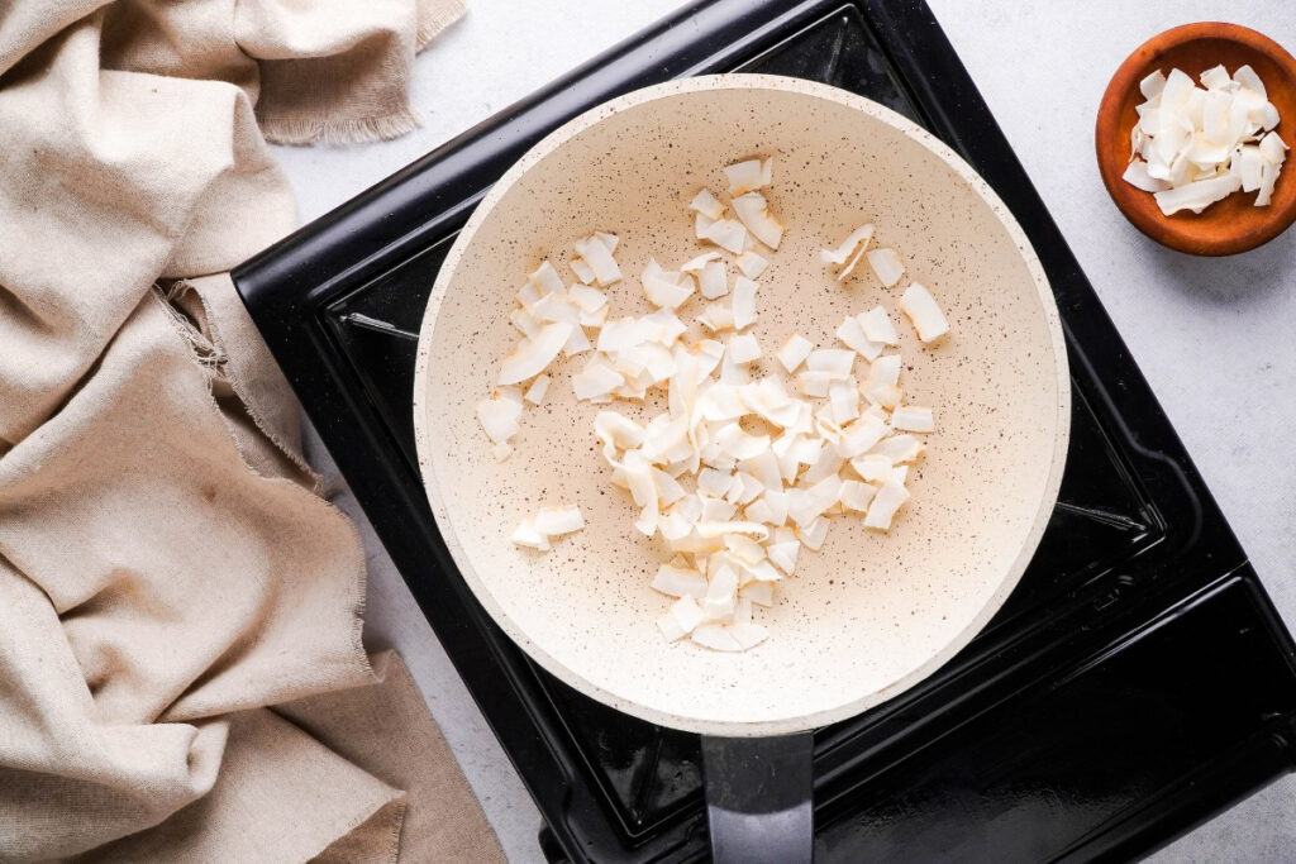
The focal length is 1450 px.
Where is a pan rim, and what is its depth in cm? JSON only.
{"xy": [1025, 545], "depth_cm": 51.3}
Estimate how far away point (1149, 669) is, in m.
0.590
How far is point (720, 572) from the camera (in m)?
0.566
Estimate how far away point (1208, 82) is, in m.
0.636
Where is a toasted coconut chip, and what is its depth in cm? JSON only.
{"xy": [1197, 195], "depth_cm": 62.6}
